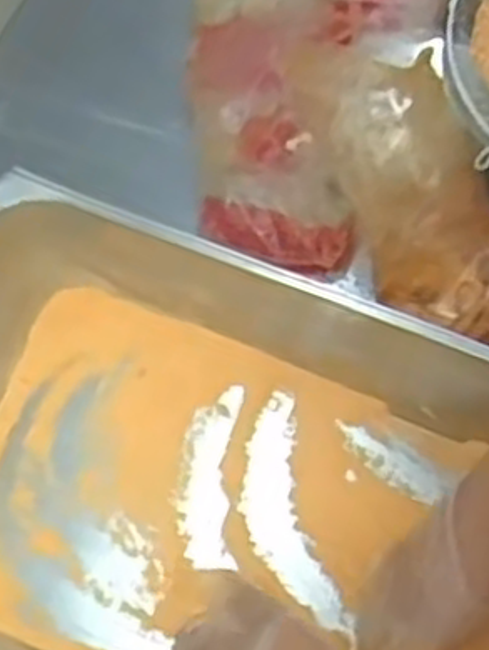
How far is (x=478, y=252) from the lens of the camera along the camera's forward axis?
0.86 m

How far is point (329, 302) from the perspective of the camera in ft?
2.53

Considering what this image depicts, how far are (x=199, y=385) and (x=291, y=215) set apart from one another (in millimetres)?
162

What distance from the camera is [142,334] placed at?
92.7 cm

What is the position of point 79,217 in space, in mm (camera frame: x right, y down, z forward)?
(-122, -81, 821)

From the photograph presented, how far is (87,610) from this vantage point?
0.85 meters

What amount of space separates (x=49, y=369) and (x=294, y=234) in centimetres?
23.3

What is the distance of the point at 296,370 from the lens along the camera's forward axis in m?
0.89

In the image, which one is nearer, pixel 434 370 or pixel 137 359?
pixel 434 370

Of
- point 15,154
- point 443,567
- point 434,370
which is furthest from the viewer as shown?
point 15,154

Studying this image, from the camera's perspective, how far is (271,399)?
35.23 inches

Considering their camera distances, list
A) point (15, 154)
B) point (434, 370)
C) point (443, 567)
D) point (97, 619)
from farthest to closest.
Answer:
point (15, 154)
point (97, 619)
point (434, 370)
point (443, 567)

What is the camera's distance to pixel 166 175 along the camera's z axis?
1.00 metres

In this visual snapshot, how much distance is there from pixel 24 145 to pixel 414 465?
0.45 m

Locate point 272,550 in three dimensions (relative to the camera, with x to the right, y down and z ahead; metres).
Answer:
(0.022, 0.172, 0.845)

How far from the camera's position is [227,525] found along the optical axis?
0.86m

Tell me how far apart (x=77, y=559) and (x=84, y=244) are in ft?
0.80

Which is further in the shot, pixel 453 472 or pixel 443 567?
pixel 453 472

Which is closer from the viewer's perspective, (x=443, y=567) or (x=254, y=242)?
(x=443, y=567)

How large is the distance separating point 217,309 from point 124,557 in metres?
0.20

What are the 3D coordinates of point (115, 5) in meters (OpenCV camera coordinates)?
(-0.134, -0.334, 1.137)

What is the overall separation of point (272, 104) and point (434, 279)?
221 mm

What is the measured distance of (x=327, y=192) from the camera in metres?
0.91
